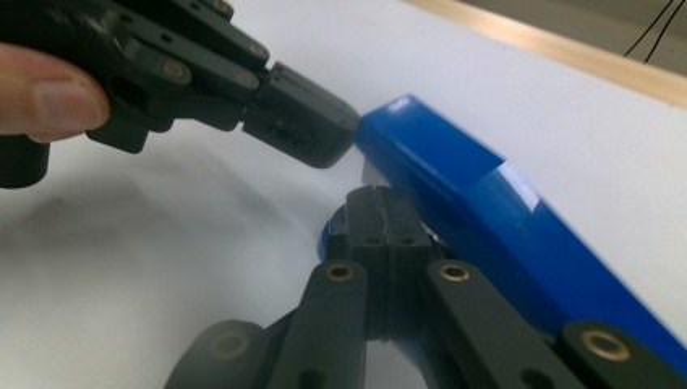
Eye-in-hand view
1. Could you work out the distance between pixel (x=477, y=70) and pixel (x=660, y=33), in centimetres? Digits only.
111.4
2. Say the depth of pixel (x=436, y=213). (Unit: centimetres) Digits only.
9.4
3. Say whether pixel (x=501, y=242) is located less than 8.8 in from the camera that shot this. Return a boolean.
True
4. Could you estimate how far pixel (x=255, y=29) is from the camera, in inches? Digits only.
11.7
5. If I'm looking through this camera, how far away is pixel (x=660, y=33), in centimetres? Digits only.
96.3
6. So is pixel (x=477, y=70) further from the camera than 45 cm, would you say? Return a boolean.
False
